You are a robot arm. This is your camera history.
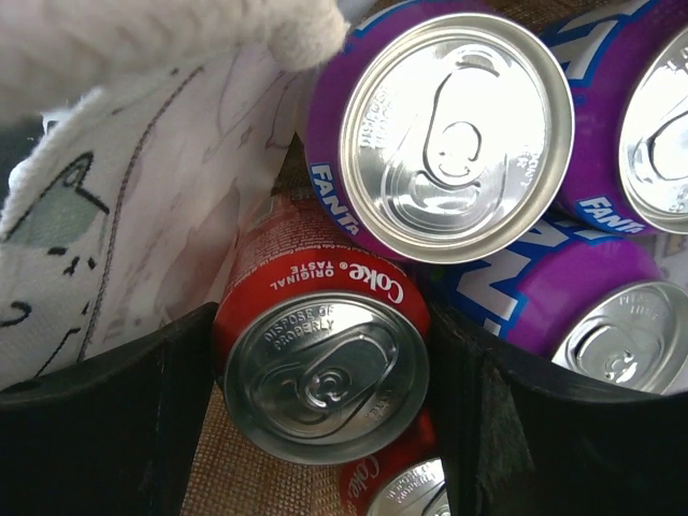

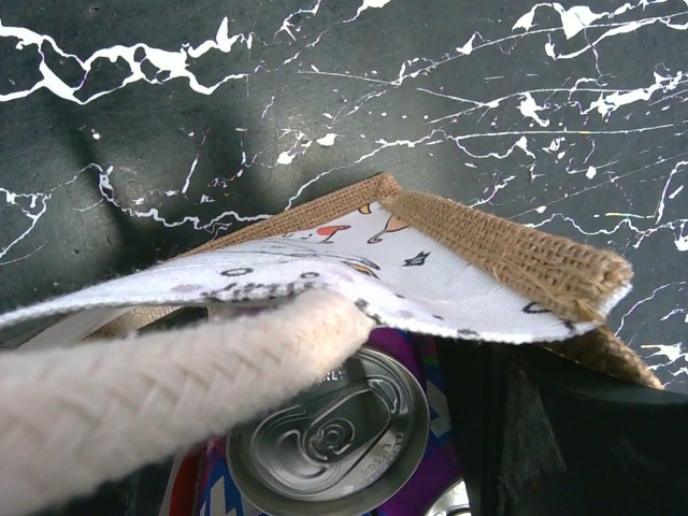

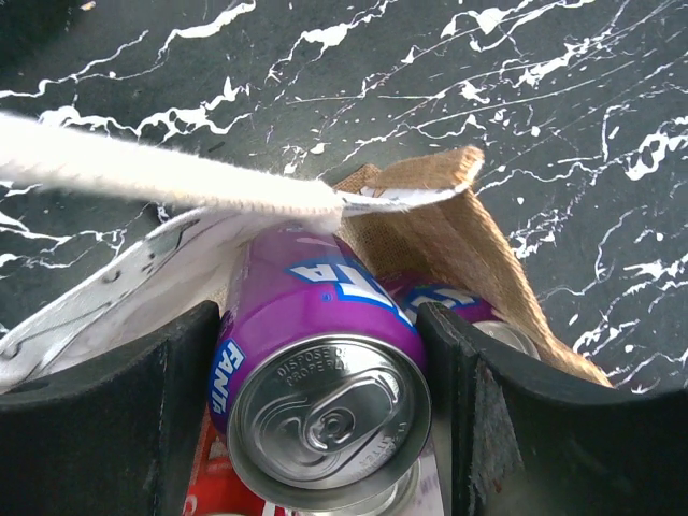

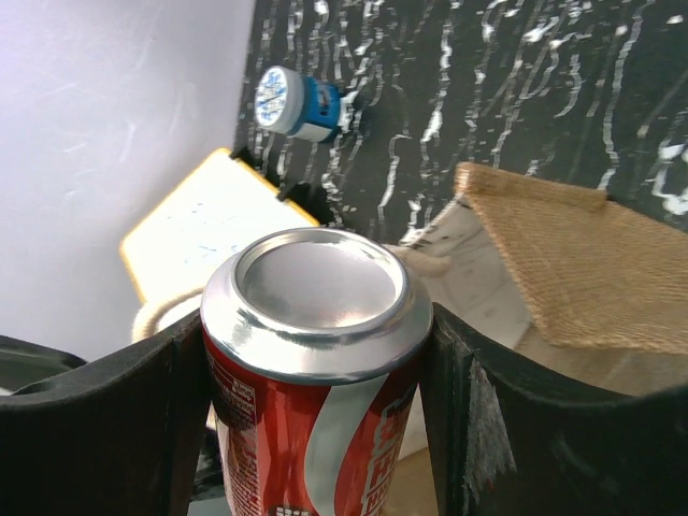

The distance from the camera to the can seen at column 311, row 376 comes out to nine centimetres.
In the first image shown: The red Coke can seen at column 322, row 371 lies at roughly eleven centimetres from the camera.
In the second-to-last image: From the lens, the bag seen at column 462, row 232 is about fifteen centimetres away.
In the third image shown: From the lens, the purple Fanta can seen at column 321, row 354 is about ten centimetres away.
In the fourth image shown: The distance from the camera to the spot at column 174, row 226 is fifty-seven centimetres.
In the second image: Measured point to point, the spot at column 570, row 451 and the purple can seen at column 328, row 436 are six centimetres apart.
